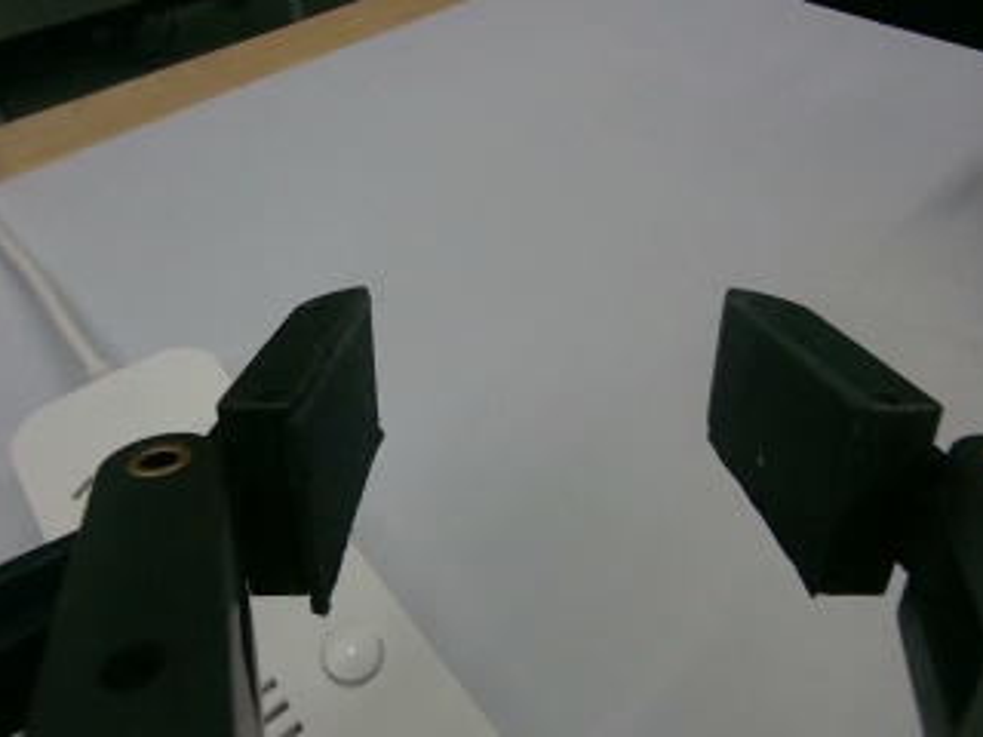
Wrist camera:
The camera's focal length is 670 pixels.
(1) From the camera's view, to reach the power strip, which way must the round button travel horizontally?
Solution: left
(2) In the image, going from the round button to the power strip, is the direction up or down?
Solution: up
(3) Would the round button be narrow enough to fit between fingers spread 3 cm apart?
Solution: yes
